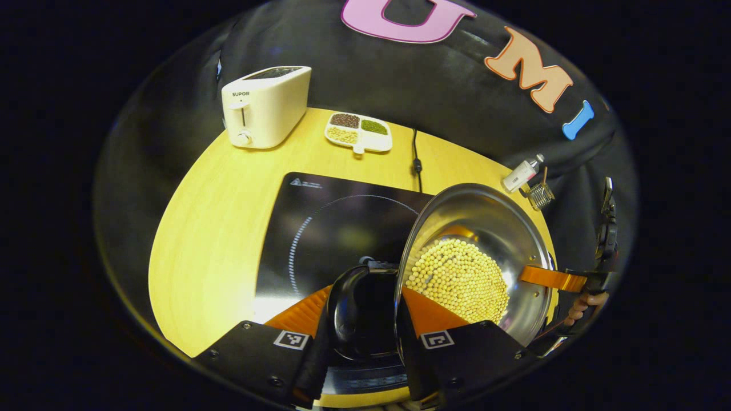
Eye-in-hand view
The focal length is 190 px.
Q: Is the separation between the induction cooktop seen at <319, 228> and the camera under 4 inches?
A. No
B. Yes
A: A
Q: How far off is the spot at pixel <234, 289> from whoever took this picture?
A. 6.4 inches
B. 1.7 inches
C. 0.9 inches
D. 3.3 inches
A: A
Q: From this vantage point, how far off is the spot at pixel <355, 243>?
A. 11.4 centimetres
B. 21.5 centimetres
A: B
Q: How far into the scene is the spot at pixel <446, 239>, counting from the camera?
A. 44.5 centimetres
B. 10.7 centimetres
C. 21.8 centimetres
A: C
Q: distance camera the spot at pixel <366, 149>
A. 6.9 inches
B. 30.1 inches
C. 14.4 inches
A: C
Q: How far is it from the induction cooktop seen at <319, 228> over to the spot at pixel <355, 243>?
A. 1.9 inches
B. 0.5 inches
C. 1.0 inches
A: A
